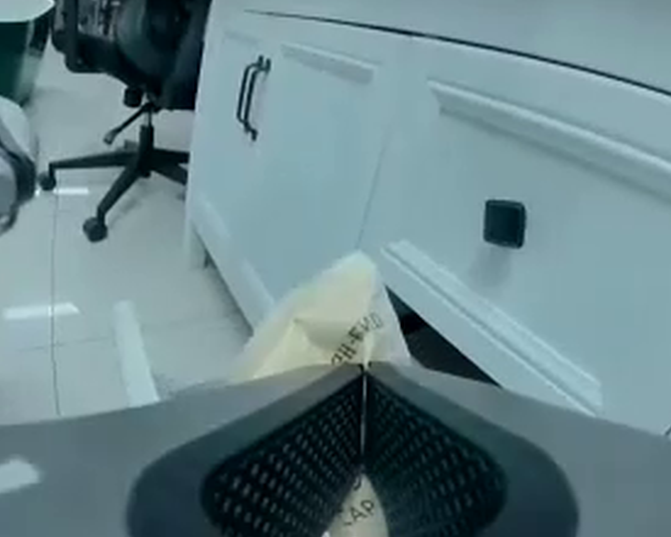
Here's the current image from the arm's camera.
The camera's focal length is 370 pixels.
- the camera and the packet at pixel [325, 330] less than 26 centimetres apart? Yes or no?
- yes
- the camera and the point at [76, 272] less than 200 centimetres apart? Yes or no?
- yes
- the camera and the point at [416, 311] less than 20 centimetres apart? Yes or no?
- no
- the camera and the point at [433, 86] less than 10 centimetres apart? Yes or no?
- no
- the camera and the point at [435, 86] less than 49 centimetres apart? Yes or no?
- yes
- the camera and the point at [233, 186] less than 40 centimetres apart? Yes or no?
- no
- If I'm looking through this camera, how far away is the point at [645, 169]? Round it. Don't use digits.
- fifteen centimetres
